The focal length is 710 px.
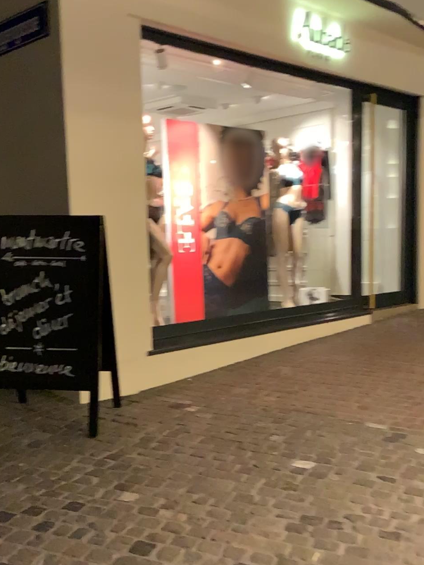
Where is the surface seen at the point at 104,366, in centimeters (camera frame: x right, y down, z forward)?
(-70, 55, 460)

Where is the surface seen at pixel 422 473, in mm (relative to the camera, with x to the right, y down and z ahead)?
(996, 902, 3343)

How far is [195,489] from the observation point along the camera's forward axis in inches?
124

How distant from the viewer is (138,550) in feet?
8.56

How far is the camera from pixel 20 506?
297 centimetres

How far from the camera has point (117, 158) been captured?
477cm

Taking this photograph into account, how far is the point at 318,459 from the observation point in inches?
138

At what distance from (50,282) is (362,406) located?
2043 millimetres

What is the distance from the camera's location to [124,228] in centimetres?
482

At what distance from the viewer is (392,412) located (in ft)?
14.0

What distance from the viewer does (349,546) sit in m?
2.64

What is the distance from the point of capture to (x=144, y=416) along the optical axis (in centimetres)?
428

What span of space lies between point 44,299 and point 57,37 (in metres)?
1.66

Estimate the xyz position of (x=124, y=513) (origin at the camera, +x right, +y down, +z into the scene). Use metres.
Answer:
(-0.37, 0.97, 2.92)

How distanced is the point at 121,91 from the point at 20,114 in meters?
0.69
